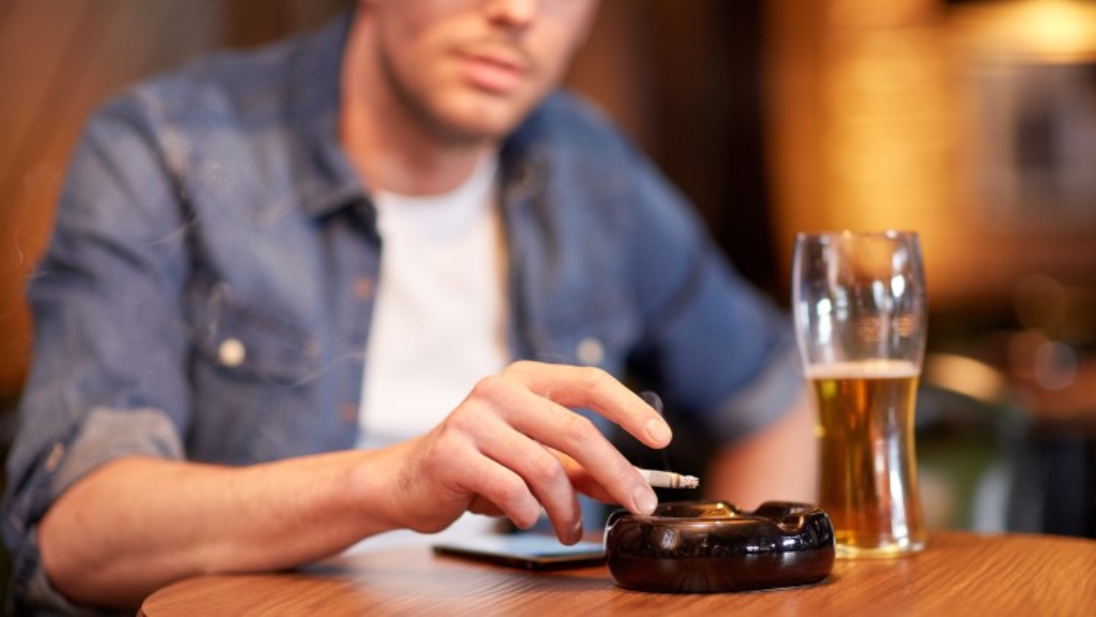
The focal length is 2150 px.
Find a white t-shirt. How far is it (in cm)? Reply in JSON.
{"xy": [434, 319], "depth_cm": 151.8}
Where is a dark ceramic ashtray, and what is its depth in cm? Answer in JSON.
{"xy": [719, 549], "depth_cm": 98.4}
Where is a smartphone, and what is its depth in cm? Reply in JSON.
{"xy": [525, 551], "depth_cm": 112.1}
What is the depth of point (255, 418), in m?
1.440
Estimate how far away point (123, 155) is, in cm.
140.8
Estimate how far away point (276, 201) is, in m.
1.484
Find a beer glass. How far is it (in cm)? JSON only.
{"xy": [862, 380], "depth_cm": 110.8}
